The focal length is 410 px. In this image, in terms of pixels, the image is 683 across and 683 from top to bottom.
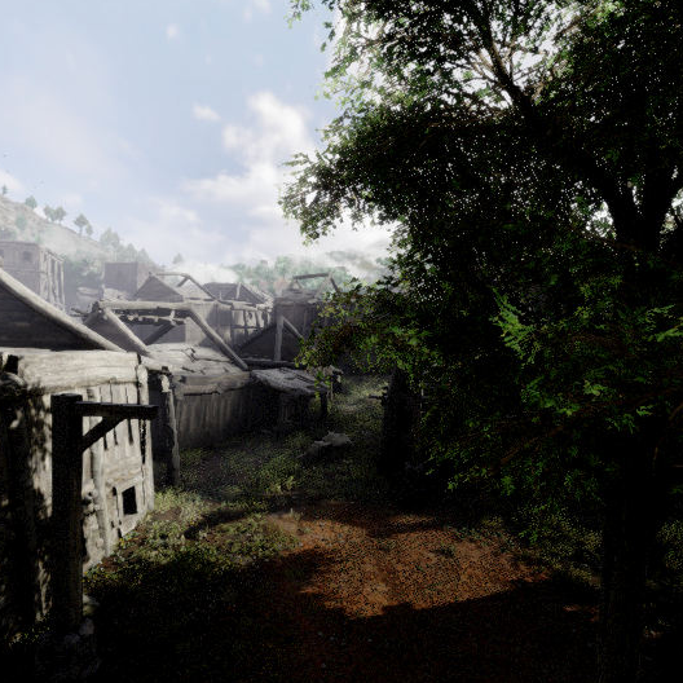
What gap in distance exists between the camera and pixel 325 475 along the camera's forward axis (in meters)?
16.0

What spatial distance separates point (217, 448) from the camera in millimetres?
18596

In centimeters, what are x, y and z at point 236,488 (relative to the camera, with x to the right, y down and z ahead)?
(-370, 514, 1415)

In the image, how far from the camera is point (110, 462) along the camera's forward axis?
34.3 feet

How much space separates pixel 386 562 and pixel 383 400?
21.8 feet

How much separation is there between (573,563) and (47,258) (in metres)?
54.0

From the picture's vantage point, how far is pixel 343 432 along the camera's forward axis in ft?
72.6

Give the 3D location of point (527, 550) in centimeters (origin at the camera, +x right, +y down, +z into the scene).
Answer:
(484, 547, 1061)

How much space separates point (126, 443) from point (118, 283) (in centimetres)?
5966

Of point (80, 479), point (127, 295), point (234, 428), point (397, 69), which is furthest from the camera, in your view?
point (127, 295)

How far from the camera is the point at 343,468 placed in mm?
16699

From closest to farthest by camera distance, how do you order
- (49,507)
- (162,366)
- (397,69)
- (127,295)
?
1. (397,69)
2. (49,507)
3. (162,366)
4. (127,295)

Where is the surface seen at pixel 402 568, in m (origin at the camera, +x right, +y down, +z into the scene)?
(1.53, 5.67, 10.05)

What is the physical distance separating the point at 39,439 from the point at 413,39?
910 cm

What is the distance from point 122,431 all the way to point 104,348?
245 centimetres

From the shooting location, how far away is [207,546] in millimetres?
10330

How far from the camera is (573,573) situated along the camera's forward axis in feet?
32.4

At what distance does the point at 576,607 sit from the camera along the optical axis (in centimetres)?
875

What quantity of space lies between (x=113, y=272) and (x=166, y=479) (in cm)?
5740

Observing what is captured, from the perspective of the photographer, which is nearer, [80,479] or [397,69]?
[397,69]

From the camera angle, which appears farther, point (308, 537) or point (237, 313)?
point (237, 313)

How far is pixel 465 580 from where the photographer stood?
9.67m

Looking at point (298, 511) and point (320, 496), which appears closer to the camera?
point (298, 511)
